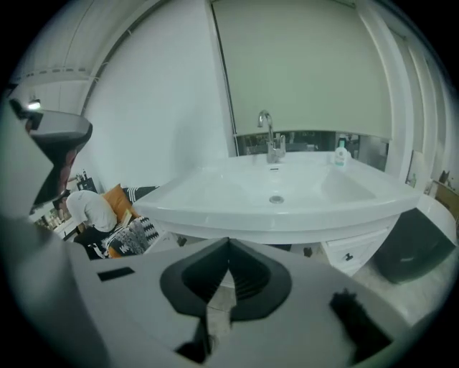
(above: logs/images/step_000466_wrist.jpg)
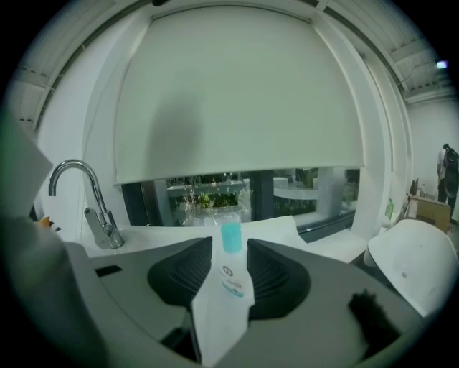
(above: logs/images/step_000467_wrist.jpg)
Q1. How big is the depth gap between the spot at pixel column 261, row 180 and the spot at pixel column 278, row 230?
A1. 9.3 inches

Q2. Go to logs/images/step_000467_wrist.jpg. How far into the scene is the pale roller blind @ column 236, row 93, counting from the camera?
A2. 14.6 inches

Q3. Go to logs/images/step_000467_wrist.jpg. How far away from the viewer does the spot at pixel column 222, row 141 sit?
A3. 15.7 inches

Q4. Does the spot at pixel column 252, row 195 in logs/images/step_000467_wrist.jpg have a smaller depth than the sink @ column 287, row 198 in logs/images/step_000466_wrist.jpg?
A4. no

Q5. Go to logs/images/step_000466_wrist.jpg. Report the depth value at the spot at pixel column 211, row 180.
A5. 21.3 inches

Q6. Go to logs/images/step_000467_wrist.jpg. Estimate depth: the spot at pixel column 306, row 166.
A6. 16.9 inches

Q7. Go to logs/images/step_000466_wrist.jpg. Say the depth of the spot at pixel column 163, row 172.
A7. 33.2 inches

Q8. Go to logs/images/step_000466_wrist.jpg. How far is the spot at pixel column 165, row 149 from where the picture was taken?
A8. 29.5 inches

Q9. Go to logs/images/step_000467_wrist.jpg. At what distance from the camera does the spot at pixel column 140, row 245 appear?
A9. 8.6 inches

